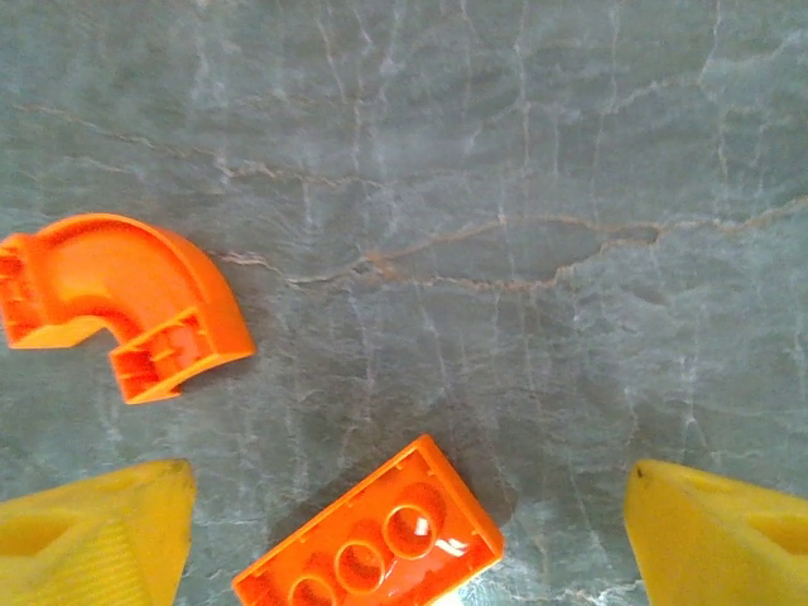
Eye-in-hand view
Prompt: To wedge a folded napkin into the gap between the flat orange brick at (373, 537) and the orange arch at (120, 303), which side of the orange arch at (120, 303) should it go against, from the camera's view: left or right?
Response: Right.

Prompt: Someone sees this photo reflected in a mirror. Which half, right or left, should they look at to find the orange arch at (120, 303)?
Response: Right.

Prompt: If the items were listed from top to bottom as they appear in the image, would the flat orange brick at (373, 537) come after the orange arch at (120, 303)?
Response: Yes.

